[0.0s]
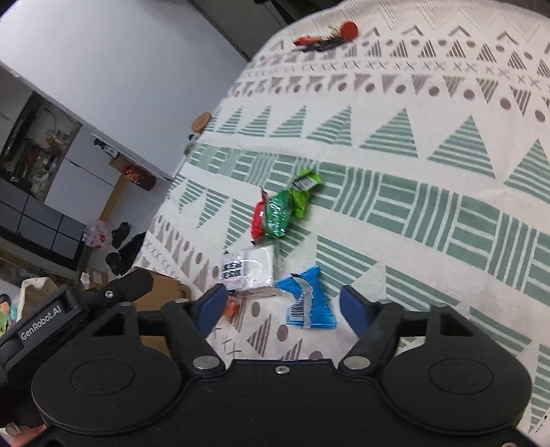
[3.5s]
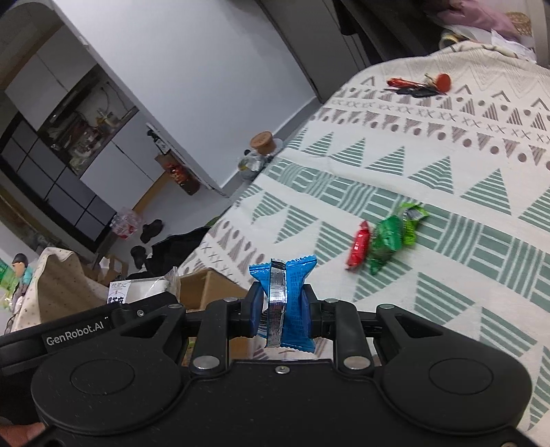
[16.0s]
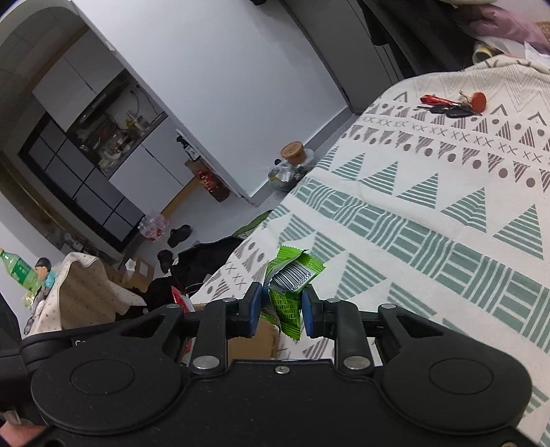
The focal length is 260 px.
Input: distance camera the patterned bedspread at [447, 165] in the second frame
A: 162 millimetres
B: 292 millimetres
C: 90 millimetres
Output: B: 292 millimetres
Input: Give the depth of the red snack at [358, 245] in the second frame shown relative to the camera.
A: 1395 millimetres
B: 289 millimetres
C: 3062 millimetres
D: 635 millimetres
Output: B: 289 millimetres
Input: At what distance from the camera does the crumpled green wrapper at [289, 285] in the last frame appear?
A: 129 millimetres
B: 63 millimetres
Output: A: 129 millimetres
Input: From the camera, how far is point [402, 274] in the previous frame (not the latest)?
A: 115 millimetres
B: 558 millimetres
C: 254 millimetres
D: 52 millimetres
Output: C: 254 millimetres
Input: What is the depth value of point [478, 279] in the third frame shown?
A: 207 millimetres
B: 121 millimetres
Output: A: 207 millimetres
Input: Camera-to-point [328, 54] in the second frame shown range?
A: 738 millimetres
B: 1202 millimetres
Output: B: 1202 millimetres
